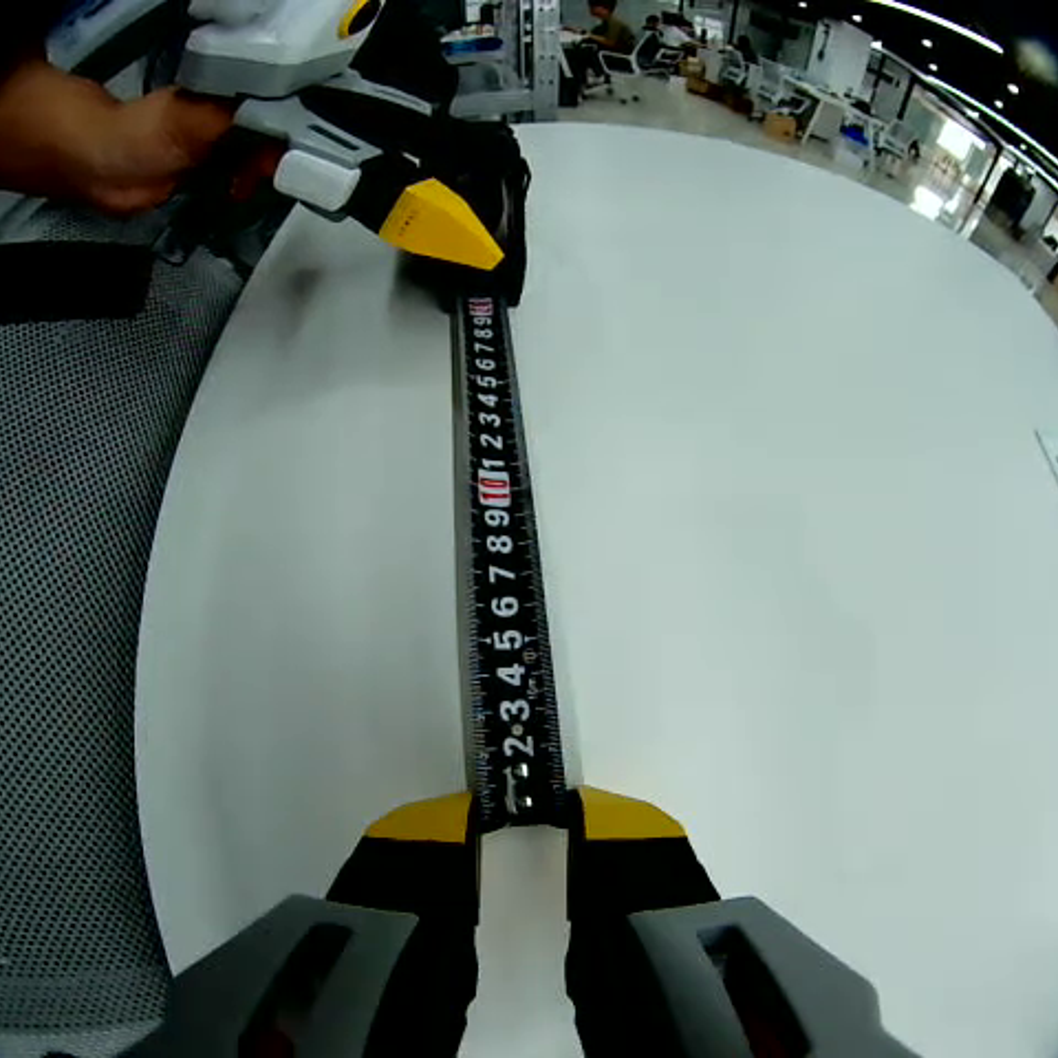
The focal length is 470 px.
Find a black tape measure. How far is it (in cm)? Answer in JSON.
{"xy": [512, 715], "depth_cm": 11.6}
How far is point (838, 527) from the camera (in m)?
0.156
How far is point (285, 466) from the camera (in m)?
0.170
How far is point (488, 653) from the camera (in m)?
0.122
